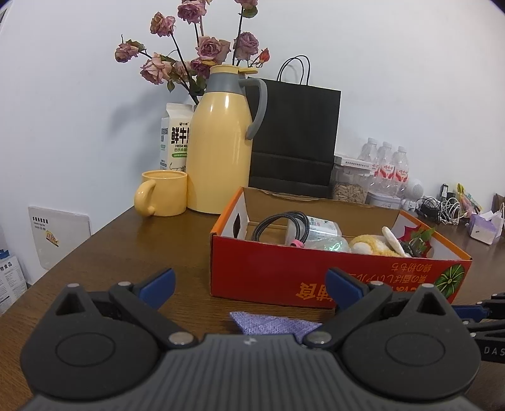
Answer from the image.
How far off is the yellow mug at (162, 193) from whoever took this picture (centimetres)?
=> Maybe 42.4 centimetres.
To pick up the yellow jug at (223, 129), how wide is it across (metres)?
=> Just about 0.131 metres.
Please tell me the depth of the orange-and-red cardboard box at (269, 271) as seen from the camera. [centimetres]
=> Depth: 21.5 centimetres.
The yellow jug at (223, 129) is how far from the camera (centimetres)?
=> 43.6 centimetres from the camera.
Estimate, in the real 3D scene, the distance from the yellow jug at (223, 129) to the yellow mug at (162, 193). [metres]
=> Straight line: 0.170 metres.
